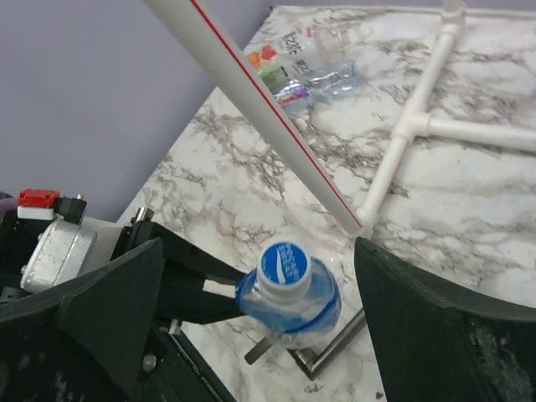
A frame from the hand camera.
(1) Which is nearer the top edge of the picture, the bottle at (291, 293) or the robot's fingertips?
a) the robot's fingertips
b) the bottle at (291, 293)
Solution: a
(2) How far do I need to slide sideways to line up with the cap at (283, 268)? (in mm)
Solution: Right: 13 mm
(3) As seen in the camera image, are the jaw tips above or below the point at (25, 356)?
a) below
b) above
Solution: b
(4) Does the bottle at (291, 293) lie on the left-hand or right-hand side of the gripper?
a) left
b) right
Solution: b
